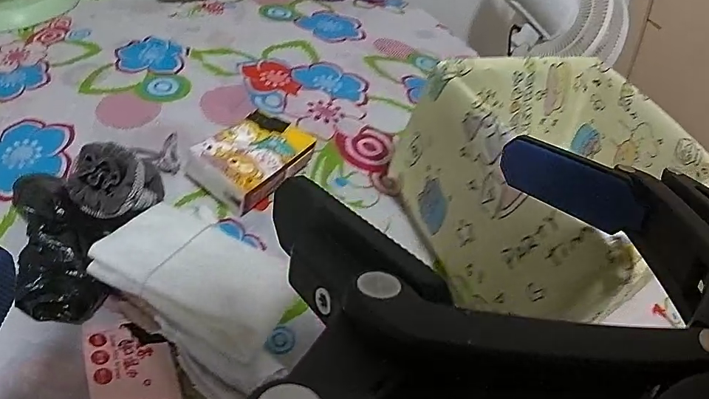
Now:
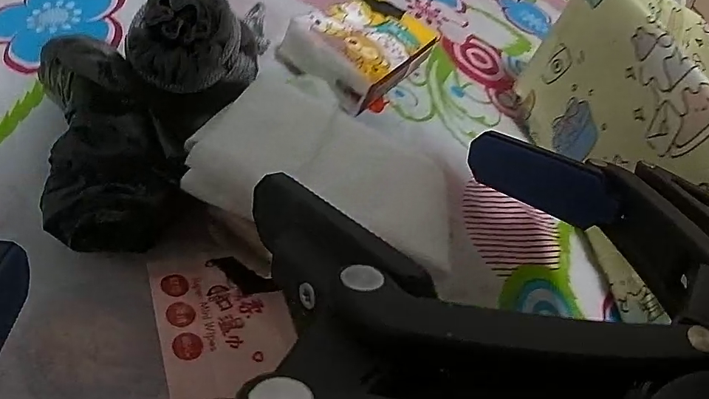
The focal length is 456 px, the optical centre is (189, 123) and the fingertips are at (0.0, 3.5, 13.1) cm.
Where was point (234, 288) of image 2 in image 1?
[136, 341]
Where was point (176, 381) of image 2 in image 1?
[95, 398]
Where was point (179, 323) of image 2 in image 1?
[99, 362]
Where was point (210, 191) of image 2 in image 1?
[114, 281]
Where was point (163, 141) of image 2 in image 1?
[87, 250]
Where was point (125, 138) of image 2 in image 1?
[63, 249]
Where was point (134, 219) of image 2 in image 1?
[70, 299]
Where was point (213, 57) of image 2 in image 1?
[123, 195]
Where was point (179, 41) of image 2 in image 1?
[99, 186]
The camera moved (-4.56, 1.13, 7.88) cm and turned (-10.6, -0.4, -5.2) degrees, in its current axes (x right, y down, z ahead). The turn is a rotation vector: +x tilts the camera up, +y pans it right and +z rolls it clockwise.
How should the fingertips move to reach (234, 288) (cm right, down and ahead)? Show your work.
Match in image 1: (136, 341)
Lens distortion: too large to triangulate
Depth by eye ≈ 13.4 cm
Right of the camera ≈ 1.4 cm
Down from the camera ≈ 5.1 cm
Offset = (right, down, depth) − fingertips = (1.4, 5.1, 13.4) − (0.0, 3.5, 13.1) = (1.4, 1.6, 0.3) cm
Would closing now pinch that exact spot? maybe
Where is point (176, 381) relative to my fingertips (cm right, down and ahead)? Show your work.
Match in image 1: (95, 398)
Lens distortion: too large to triangulate
Depth by eye ≈ 11.1 cm
Right of the camera ≈ -0.4 cm
Down from the camera ≈ 7.1 cm
Offset = (right, down, depth) − fingertips = (-0.4, 7.1, 11.1) − (0.0, 3.5, 13.1) = (-0.4, 3.6, -2.0) cm
Would closing now pinch that exact spot? no
